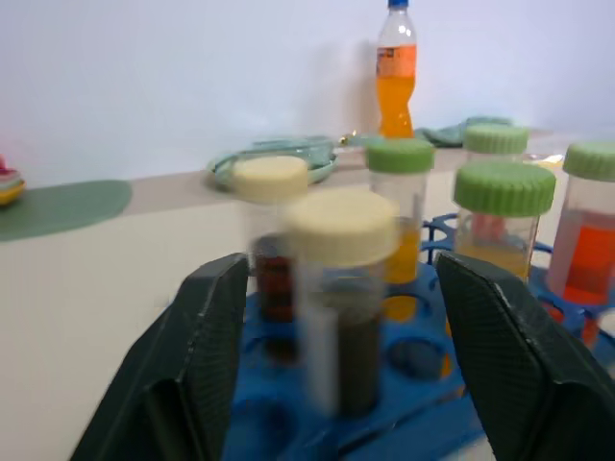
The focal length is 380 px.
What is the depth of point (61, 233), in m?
0.402
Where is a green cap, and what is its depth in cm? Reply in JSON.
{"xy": [509, 189], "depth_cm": 13.0}
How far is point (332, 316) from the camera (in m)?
0.113
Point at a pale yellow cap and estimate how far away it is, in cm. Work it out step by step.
Position in the image: (340, 228)
Edges: (287, 227), (397, 227)
Span in the image = 397 - 287 = 110 px
True span ~ 3.1 cm
Depth = focal length * true span / span in the image = 380 * 3.1 / 110 = 10.7 cm
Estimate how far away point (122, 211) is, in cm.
45.8
